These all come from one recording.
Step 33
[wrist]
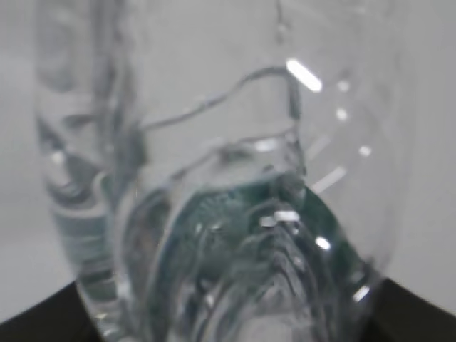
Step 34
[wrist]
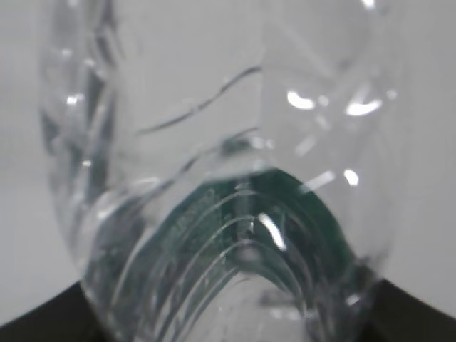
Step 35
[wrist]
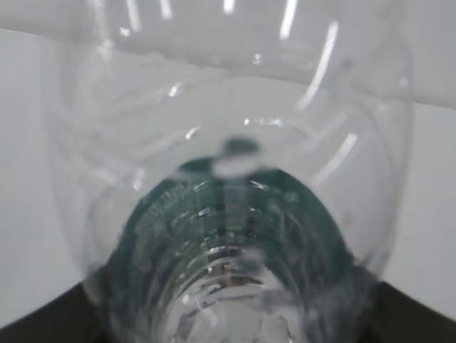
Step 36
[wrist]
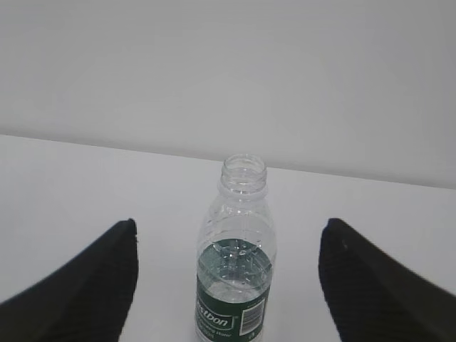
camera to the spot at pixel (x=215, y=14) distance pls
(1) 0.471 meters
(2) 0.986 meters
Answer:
1
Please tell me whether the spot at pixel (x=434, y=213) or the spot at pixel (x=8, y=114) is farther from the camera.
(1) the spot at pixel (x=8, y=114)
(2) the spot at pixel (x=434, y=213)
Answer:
1
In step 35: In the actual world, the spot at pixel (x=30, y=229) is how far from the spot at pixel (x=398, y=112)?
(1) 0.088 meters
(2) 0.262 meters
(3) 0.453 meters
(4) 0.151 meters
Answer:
3
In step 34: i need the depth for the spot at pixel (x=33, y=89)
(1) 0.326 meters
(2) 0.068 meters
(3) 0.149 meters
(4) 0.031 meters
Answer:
1
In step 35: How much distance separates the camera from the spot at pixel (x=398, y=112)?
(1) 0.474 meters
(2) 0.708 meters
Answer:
1
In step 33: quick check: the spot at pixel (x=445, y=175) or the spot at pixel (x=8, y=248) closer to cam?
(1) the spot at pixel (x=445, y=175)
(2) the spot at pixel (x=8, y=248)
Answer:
2
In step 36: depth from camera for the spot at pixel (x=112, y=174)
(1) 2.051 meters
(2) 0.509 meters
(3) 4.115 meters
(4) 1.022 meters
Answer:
2
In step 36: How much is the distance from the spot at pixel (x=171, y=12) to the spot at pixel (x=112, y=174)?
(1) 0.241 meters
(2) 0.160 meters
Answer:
1
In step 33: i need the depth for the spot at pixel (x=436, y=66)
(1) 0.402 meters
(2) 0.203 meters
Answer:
1
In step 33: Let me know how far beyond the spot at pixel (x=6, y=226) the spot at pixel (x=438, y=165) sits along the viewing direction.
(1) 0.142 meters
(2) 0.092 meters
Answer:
2
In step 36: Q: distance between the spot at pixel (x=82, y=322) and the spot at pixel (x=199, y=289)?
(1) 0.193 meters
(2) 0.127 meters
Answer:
1
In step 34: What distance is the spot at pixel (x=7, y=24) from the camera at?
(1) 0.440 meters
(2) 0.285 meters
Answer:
2
